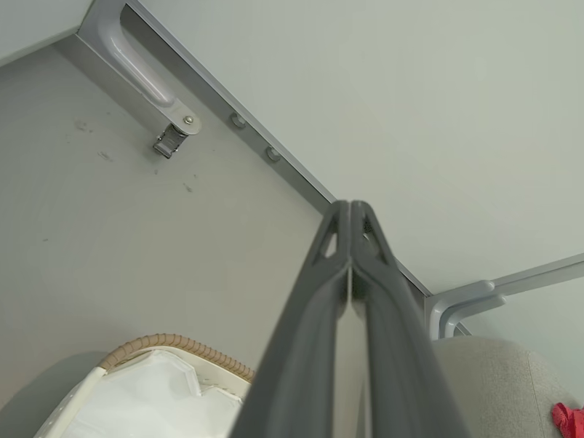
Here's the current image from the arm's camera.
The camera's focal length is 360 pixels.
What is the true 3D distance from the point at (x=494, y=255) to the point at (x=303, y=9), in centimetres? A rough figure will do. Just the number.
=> 64
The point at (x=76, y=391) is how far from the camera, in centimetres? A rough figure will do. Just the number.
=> 30
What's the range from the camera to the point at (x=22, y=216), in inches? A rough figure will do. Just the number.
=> 18
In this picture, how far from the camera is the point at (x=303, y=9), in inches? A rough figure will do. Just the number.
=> 20
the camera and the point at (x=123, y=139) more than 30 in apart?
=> No.
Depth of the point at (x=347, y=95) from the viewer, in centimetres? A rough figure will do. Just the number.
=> 59
